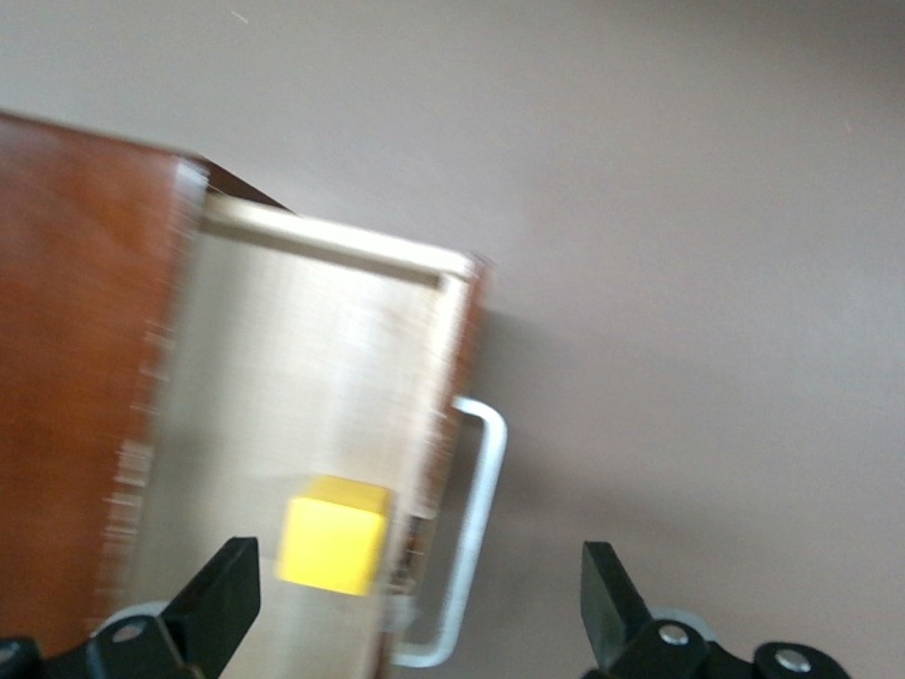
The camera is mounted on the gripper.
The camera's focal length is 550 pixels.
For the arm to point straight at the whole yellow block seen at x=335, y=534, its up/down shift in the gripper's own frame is 55 millimetres down.
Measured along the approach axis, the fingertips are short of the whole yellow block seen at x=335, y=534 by 136 millimetres.
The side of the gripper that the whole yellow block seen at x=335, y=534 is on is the left.
